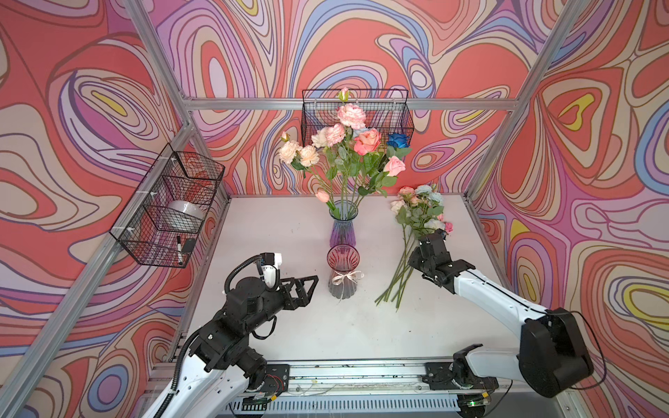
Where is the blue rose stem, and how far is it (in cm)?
(398, 145), 79.4 cm
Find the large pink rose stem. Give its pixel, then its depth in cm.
(365, 145), 73.5 cm
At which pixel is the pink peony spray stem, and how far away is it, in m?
(349, 116), 0.660 m
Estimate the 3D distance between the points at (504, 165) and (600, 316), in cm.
62.1
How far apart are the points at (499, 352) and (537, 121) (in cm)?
76.8
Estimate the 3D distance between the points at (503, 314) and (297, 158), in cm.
65.3
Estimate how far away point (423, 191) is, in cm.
115.1
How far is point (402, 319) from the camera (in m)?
0.902
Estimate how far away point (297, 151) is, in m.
0.771
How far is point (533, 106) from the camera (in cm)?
88.5
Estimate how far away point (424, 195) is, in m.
1.167
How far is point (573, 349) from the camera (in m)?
0.427
